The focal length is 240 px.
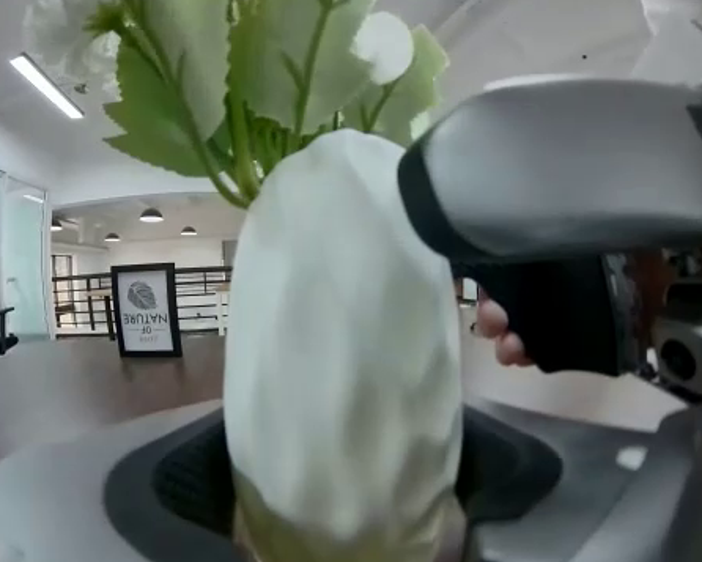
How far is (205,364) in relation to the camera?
15.60 inches

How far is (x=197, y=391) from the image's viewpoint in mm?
297

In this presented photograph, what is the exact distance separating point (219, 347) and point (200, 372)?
141 millimetres

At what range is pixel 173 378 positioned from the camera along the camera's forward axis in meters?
0.327

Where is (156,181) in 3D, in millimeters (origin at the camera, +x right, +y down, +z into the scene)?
(-2759, -1433, 2644)

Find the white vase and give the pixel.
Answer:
(332, 321)

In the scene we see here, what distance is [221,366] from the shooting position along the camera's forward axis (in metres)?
0.395

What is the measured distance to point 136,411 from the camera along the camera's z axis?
0.220 meters

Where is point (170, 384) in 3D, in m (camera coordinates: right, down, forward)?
(-0.287, 0.168, 0.305)

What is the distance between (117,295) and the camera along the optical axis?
378 millimetres

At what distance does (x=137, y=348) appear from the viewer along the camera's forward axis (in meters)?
0.396

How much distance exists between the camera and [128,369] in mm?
332
